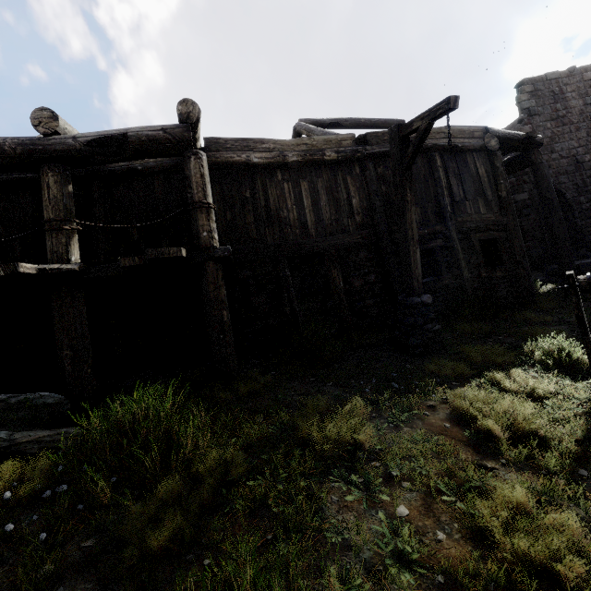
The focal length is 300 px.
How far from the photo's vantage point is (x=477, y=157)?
9.62 m

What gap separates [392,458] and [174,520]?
7.17 ft

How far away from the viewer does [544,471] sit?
2.89 m

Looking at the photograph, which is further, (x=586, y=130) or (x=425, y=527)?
(x=586, y=130)

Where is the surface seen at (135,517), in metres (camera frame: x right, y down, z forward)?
(-1.35, 1.87, 2.49)

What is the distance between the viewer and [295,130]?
13219 mm

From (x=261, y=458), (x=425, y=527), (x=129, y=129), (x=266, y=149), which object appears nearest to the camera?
(x=425, y=527)

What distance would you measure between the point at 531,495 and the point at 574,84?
22042 millimetres

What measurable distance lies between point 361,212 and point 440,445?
664 centimetres

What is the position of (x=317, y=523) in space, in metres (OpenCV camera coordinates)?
(0.18, 1.86, 2.41)

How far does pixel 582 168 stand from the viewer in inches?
603

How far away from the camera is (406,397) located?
4.56 metres

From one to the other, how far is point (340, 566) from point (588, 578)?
5.24 feet

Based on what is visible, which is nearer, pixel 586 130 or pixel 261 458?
pixel 261 458

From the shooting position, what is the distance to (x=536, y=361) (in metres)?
5.46

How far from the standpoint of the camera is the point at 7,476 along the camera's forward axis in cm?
301

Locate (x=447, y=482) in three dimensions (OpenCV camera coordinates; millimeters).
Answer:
(1417, 1744, 2756)

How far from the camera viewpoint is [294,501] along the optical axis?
264 cm

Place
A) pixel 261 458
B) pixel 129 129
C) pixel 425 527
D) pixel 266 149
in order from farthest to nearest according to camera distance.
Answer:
pixel 266 149 > pixel 129 129 > pixel 261 458 > pixel 425 527

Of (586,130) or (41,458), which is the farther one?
(586,130)

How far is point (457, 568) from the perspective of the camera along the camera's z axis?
2045 millimetres

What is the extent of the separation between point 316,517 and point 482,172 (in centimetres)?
1094

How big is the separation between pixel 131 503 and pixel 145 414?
1.04 meters
